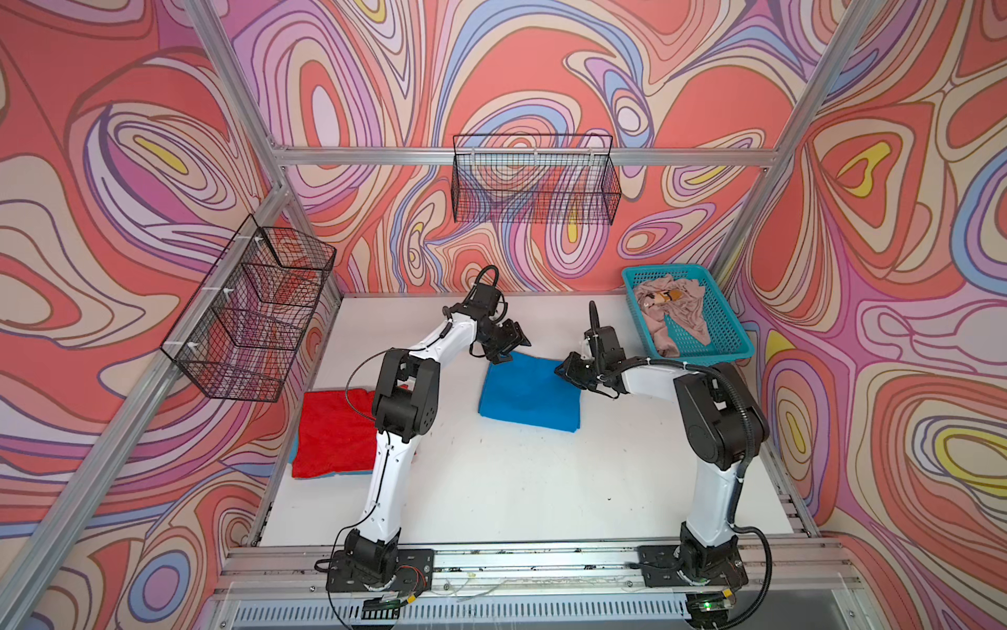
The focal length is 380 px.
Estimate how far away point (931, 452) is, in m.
0.604
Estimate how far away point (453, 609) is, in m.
0.708
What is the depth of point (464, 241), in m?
1.134
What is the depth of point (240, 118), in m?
0.828
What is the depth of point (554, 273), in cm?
124.0
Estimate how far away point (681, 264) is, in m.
1.206
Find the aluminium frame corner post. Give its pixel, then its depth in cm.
(856, 14), 72.0 cm
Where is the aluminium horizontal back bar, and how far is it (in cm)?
(282, 157), 90.7 cm
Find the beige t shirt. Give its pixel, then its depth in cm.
(682, 300), 117.7 cm
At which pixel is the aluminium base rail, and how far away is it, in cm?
(472, 587), 73.8 cm
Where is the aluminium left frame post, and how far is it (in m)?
(156, 384), 0.585 m
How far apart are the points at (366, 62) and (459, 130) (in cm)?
22.7
